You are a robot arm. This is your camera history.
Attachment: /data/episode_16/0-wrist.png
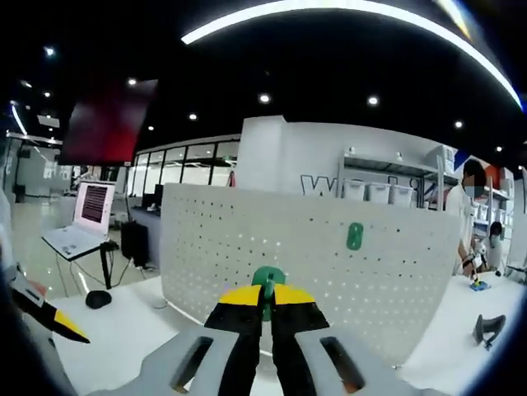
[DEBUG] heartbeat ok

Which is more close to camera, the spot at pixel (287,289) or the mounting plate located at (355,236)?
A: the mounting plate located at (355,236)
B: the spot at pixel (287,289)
B

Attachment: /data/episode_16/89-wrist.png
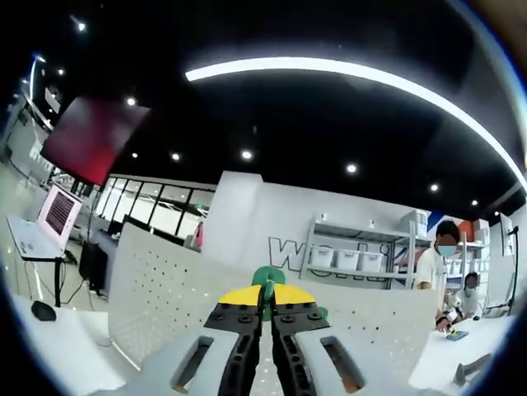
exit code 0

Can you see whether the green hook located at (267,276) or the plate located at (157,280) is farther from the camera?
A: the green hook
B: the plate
B

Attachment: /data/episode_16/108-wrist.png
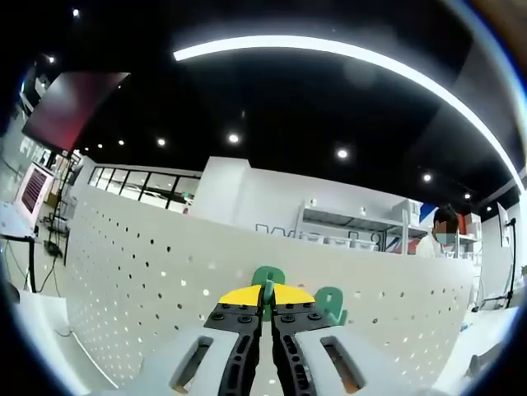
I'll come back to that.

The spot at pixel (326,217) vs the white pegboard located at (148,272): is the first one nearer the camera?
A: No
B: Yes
A

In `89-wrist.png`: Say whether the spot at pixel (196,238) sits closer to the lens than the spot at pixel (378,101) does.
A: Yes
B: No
B

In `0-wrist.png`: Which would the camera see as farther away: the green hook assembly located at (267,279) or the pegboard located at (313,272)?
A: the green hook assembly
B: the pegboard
B

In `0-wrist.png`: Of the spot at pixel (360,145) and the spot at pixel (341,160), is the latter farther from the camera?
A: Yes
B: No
B

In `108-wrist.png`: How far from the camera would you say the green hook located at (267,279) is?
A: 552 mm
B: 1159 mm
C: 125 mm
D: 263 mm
C

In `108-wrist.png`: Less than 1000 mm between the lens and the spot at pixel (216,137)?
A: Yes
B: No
B

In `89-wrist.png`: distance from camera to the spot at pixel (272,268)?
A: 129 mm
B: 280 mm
A

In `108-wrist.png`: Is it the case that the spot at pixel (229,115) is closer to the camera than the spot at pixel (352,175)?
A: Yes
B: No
A

